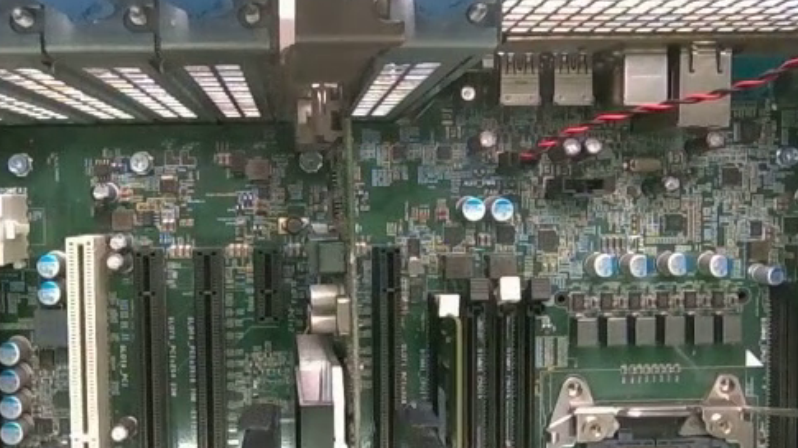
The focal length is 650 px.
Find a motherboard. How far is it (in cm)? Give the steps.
Pixel: (568, 302)
Edge pixels: (0, 349), (771, 322)
Apparent size = sqrt((771 - 0)**2 + (349 - 322)**2) = 771 px
Physical size ~ 27.1 cm
Distance from the camera = focal length * physical size / apparent size = 650 * 27.1 / 771 = 22.8 cm
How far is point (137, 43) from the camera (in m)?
0.116
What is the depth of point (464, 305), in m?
0.215
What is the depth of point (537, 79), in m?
0.210
